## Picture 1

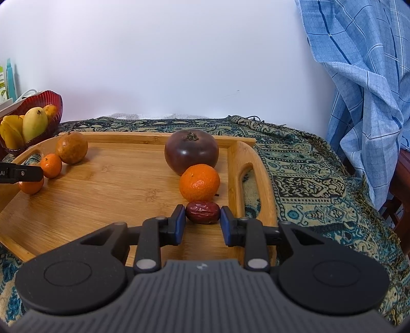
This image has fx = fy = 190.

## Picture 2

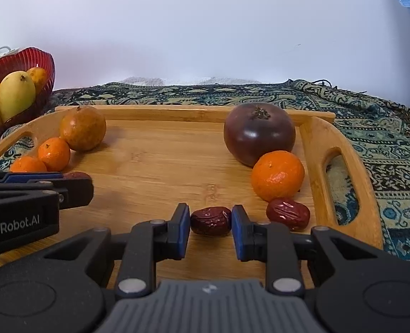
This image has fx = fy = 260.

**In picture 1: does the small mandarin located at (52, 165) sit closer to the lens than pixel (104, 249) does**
no

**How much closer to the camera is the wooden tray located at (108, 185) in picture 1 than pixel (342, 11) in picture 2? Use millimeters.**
192 mm

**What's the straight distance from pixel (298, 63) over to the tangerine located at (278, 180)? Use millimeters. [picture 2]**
398 mm

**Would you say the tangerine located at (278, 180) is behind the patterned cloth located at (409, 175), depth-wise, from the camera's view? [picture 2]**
no

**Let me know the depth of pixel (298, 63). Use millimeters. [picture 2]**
486 mm

